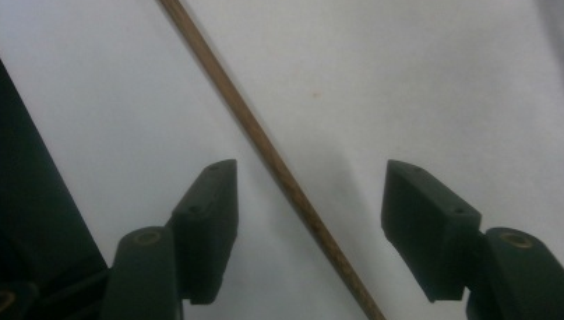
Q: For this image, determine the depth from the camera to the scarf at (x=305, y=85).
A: not in frame
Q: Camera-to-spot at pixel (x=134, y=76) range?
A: 12.5 centimeters
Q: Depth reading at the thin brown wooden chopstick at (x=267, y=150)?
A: 12.7 centimeters
